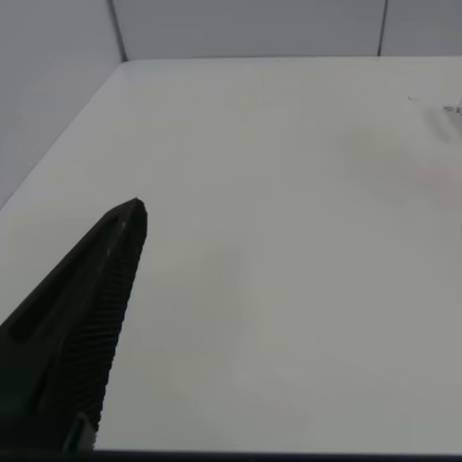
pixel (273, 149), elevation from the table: 0 millimetres
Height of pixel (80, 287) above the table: 175 millimetres
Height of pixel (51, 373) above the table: 177 millimetres
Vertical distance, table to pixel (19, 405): 180 millimetres
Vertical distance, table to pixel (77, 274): 174 millimetres
